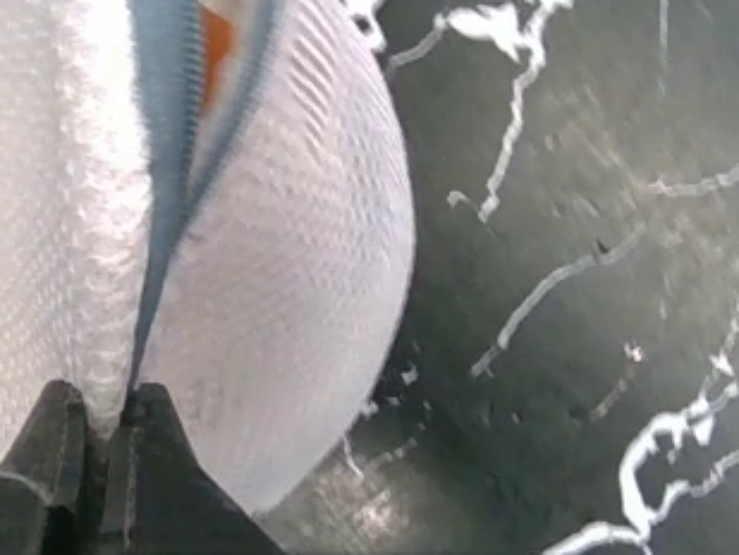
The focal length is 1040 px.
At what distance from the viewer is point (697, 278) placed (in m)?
0.26

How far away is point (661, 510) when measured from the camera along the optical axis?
0.27 m

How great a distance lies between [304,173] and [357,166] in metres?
0.02

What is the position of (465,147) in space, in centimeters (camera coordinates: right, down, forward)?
(2.2, -3.3, 27.0)

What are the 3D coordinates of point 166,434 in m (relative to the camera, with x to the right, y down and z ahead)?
(-0.023, 0.018, 0.117)

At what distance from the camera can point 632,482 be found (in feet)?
0.87

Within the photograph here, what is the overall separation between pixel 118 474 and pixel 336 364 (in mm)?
89

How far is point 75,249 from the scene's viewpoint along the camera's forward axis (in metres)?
0.11

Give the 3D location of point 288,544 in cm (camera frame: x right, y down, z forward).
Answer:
(-2.2, 7.1, 27.6)

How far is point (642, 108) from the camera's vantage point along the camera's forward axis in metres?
0.27

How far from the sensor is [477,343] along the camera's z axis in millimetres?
270

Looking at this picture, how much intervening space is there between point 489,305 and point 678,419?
0.05 m

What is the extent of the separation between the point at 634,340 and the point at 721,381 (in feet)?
0.07

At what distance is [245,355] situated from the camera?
0.550 feet

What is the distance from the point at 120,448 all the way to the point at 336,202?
0.07 m

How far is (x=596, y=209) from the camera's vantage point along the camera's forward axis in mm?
267

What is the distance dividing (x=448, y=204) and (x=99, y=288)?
6.64 inches

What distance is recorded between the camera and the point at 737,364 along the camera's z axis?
0.865 feet
